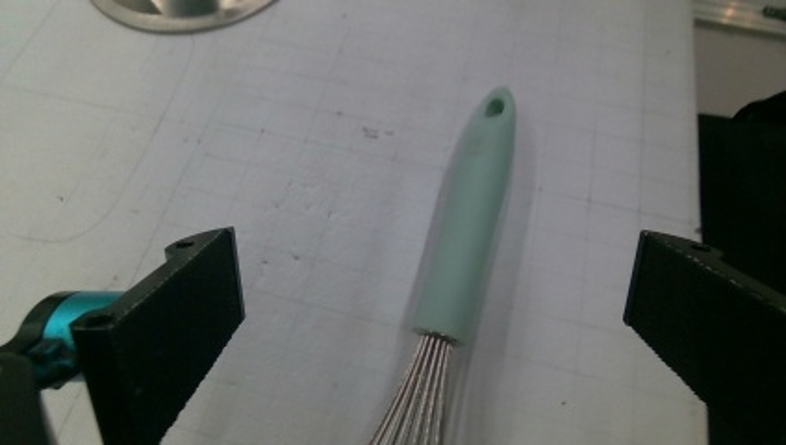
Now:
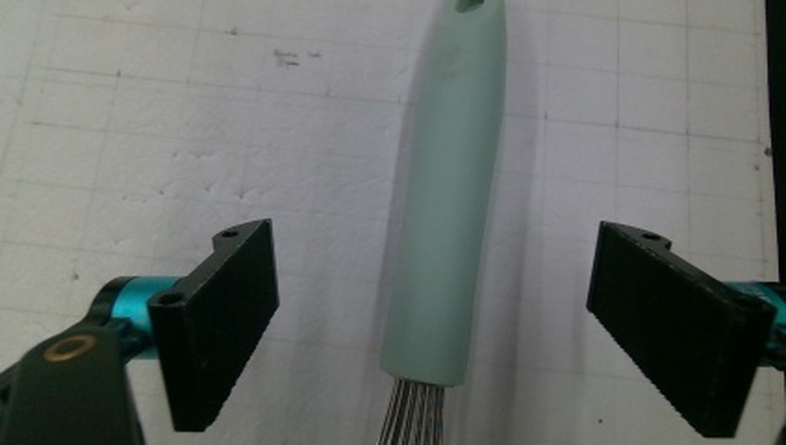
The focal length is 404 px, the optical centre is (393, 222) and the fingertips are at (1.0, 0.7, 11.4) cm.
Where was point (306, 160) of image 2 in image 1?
[375, 197]
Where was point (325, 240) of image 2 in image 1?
[381, 250]
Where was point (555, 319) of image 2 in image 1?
[535, 325]
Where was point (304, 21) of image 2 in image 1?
[385, 112]
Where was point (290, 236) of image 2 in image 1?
[358, 245]
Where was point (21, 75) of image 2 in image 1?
[203, 125]
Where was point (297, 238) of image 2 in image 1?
[363, 246]
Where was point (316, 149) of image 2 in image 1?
[382, 191]
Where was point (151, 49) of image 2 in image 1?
[285, 118]
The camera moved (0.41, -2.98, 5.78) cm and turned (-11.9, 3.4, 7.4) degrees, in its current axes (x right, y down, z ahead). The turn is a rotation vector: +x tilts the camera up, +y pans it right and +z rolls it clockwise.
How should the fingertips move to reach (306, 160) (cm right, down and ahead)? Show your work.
Same point in image 1: (375, 197)
Lens distortion: small
With the camera's turn undone = (375, 197) rotated by (11.9, -3.4, -7.4) degrees = (341, 115)
Shift in y = 115 - 160 = -45 px
Pixels from centre = 115 - 222 = -107 px
Depth = (focal length * move down - pixels from centre * move ahead) / shift = (404 * (-2.98) - (-107) * 5.78) / (-45) = (-1203.92 - (-618.46)) / (-45) = -585.46 / (-45) = 13.0 cm
Right of the camera = (x - centre x) * depth / focal length = (306 - 393) * 13.0 / 404 = -2.8 cm
Down from the camera = (y - centre y) * depth / focal length = (160 - 222) * 13.0 / 404 = -2.0 cm
From the fingertips = (right, down, depth) - fingertips = (-2.8, -2.0, 13.0) - (1.0, 0.7, 11.4) = (-3.8, -2.7, 1.6) cm
Is that point where the fingertips would close? no
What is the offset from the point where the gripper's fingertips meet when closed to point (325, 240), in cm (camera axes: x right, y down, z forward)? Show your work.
Same point in image 1: (381, 250)
Lens distortion: small
With the camera's turn undone = (381, 250) rotated by (11.9, -3.4, -7.4) degrees = (355, 169)
Shift in y = 169 - 240 = -71 px
Pixels from centre = 169 - 222 = -53 px
Depth = (focal length * move down - pixels from centre * move ahead) / shift = (404 * (-2.98) - (-53) * 5.78) / (-71) = (-1203.92 - (-306.34)) / (-71) = -897.58 / (-71) = 12.6 cm
Right of the camera = (x - centre x) * depth / focal length = (325 - 393) * 12.6 / 404 = -2.1 cm
Down from the camera = (y - centre y) * depth / focal length = (240 - 222) * 12.6 / 404 = 0.6 cm
From the fingertips = (right, down, depth) - fingertips = (-2.1, 0.6, 12.6) - (1.0, 0.7, 11.4) = (-3.1, -0.1, 1.2) cm
Is that point where the fingertips would close? maybe
